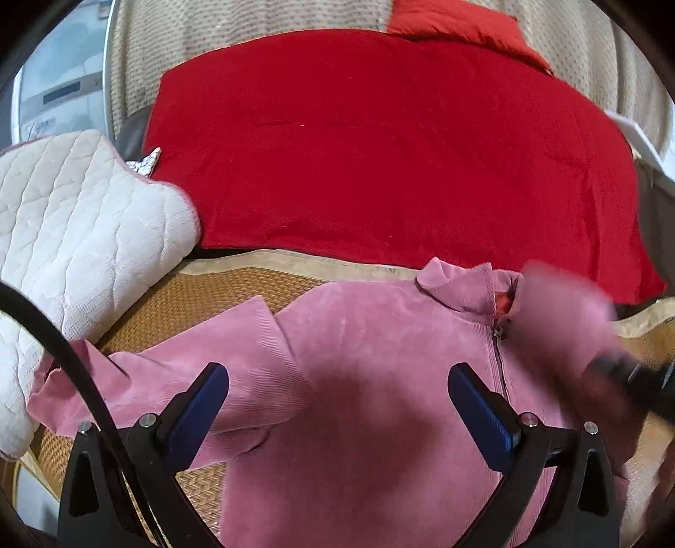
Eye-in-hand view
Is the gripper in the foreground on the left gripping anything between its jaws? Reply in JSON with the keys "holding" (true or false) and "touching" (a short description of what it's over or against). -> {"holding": false, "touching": "over or against the pink garment's sleeve"}
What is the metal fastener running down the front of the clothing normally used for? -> Opening and closing the garment
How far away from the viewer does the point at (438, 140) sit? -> around 379 mm
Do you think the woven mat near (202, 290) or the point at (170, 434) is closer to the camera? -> the point at (170, 434)
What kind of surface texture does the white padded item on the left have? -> Quilted, with wavy stitched lines
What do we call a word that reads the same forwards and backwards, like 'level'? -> A word that reads the same in both directions is called a palindrome.
